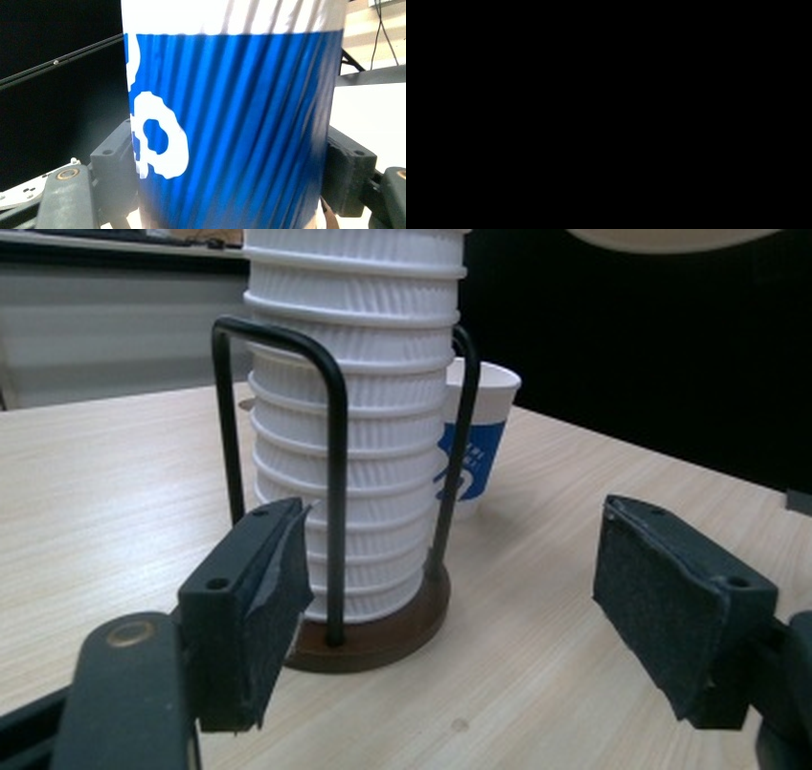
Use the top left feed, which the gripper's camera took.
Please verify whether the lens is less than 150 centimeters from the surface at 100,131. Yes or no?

yes

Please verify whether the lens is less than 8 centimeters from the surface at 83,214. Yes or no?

yes

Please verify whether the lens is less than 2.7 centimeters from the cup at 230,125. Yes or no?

no

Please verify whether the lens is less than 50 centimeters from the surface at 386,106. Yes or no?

yes

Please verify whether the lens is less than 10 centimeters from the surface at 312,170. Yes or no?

yes

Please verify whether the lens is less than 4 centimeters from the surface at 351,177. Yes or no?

no

